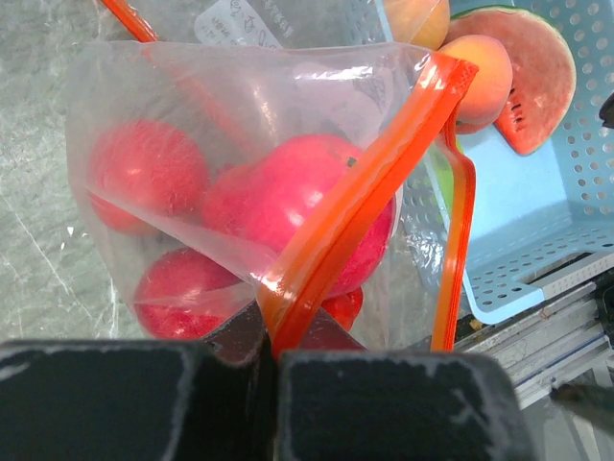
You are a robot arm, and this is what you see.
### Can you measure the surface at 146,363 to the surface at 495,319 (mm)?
296 mm

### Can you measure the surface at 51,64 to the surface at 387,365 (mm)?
346 mm

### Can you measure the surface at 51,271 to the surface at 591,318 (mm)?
532 mm

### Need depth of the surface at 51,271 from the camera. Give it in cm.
28.3 cm

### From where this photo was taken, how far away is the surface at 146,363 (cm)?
3.5 cm

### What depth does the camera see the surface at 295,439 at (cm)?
3.1 cm

